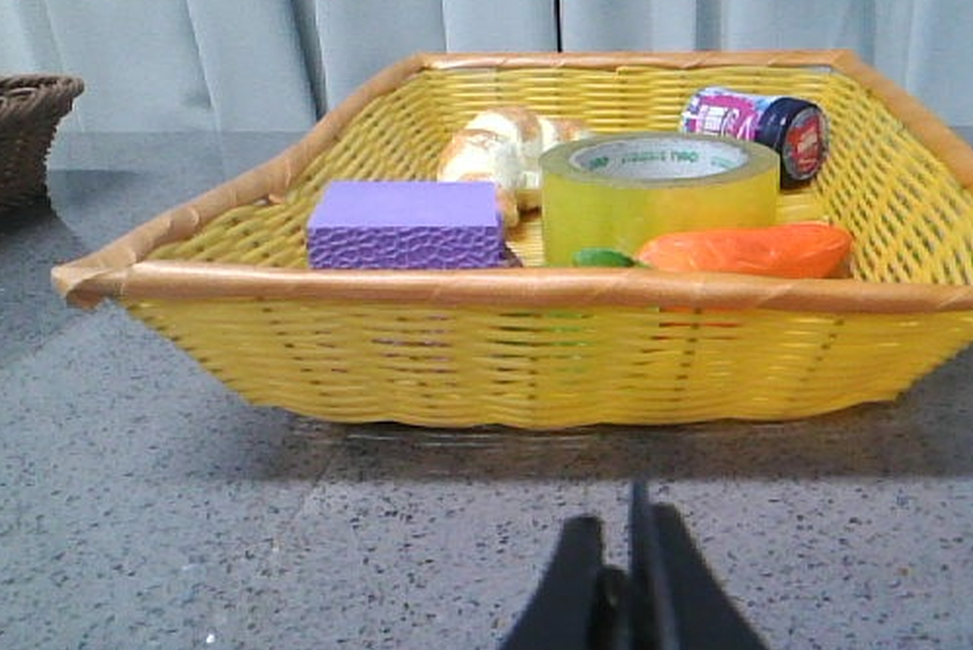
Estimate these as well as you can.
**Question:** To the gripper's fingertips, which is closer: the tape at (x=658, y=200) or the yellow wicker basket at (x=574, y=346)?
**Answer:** the yellow wicker basket

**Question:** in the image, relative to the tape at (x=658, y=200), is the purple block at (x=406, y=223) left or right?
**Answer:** left

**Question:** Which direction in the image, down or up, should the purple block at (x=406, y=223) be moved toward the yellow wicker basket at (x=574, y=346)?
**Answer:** down

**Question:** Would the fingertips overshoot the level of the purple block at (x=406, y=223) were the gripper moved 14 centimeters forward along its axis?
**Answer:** no

